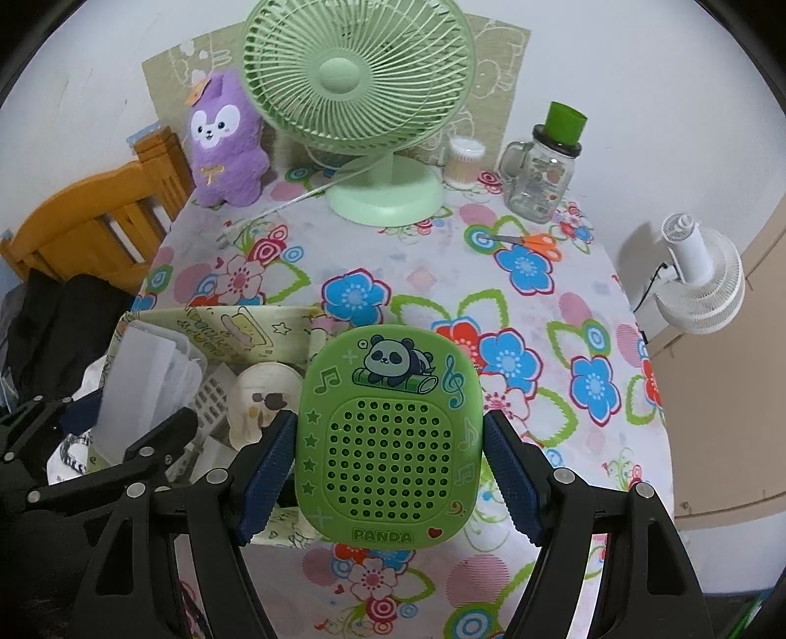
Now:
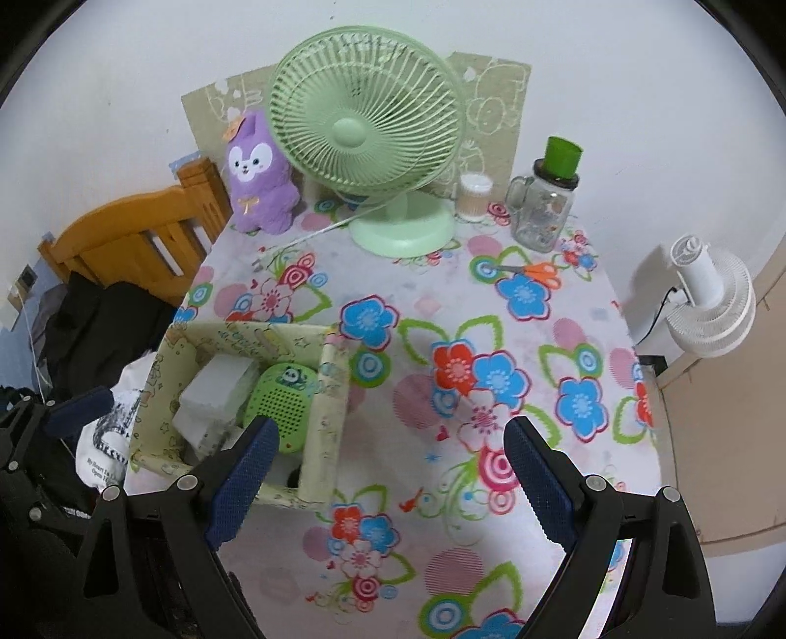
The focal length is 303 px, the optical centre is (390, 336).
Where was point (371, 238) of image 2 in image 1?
[351, 205]
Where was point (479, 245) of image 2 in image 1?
[472, 213]
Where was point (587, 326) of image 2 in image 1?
[591, 300]
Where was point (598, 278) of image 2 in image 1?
[596, 251]
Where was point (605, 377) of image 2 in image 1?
[614, 355]
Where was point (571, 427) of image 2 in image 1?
[587, 411]
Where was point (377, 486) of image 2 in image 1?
hidden
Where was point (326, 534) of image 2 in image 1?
[329, 556]
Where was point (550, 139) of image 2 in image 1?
[553, 104]
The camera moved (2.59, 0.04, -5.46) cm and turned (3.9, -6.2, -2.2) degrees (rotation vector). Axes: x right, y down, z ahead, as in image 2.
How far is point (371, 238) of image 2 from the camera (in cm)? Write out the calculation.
Same point in image 1: (351, 205)
Lens distortion: too large to triangulate
Depth ≈ 44.7 cm
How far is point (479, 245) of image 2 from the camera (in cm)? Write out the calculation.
Same point in image 1: (472, 213)
Lens distortion: too large to triangulate
Depth ≈ 45.1 cm
